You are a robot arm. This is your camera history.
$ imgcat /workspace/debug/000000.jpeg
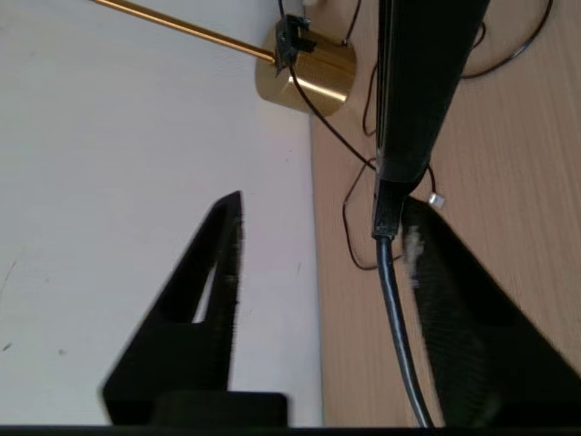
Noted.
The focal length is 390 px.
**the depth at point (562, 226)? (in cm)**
32.9

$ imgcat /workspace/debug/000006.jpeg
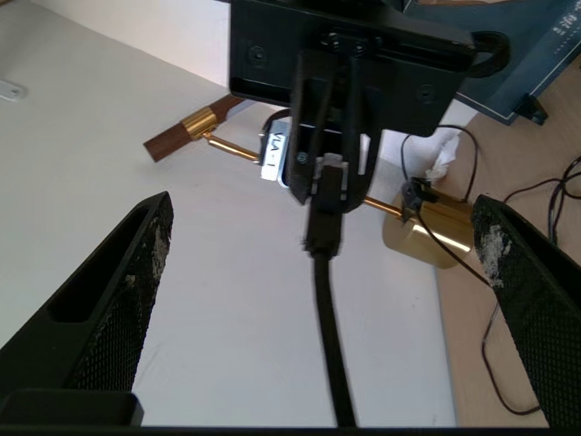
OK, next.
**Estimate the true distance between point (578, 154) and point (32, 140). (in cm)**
68.9

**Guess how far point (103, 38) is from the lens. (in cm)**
72.1

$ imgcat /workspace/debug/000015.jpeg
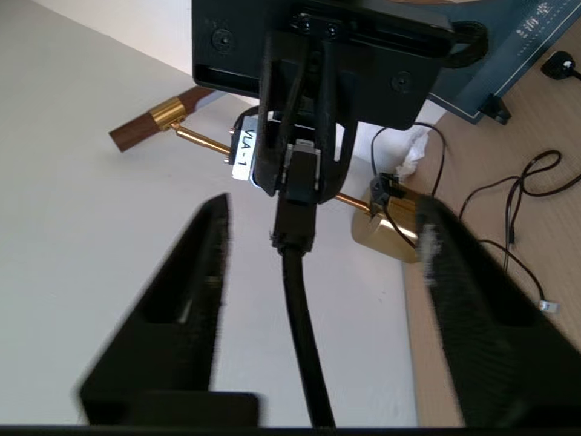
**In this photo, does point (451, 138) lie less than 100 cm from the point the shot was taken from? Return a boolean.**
True

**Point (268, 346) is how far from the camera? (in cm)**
47.4

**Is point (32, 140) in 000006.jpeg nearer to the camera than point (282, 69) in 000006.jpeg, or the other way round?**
point (282, 69) in 000006.jpeg

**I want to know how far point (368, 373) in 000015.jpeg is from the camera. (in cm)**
51.0

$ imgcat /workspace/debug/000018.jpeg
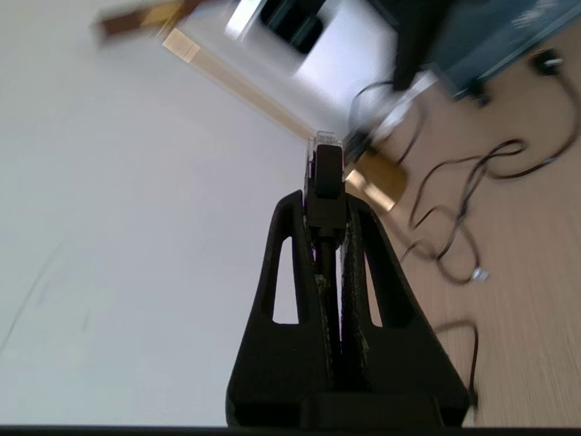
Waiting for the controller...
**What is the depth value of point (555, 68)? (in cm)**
50.9

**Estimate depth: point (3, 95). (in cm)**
41.8

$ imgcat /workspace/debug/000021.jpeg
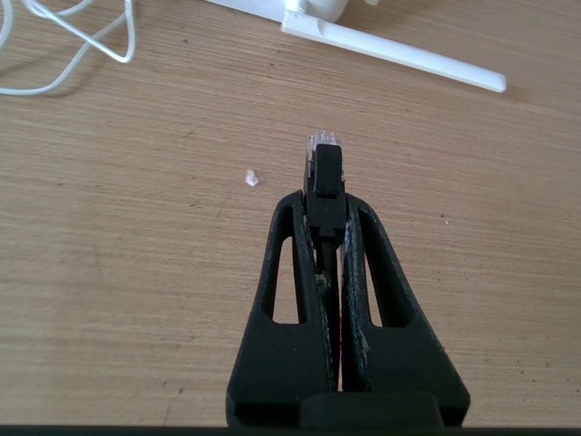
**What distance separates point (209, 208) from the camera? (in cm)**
22.0

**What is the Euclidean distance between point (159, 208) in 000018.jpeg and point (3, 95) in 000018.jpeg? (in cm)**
19.8

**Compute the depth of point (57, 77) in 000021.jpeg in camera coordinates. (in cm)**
22.8

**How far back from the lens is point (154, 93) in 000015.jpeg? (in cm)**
67.6

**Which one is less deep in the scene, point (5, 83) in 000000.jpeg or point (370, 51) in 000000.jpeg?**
point (5, 83) in 000000.jpeg

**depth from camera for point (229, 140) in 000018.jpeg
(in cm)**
59.8

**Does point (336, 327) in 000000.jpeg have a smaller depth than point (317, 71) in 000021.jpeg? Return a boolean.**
False

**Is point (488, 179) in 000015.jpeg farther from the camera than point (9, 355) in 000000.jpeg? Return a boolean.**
True

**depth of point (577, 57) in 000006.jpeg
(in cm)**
54.3

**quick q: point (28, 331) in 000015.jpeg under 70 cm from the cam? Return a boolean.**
True

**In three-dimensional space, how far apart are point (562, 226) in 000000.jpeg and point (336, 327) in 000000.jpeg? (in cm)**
30.3

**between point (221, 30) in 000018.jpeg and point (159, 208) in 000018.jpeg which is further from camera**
point (221, 30) in 000018.jpeg

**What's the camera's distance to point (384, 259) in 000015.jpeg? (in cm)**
66.5

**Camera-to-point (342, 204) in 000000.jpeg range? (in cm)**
56.0

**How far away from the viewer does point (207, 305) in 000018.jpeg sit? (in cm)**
45.6

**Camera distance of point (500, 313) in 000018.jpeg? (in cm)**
39.9

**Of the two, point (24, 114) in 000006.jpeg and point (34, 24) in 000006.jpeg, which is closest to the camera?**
point (24, 114) in 000006.jpeg

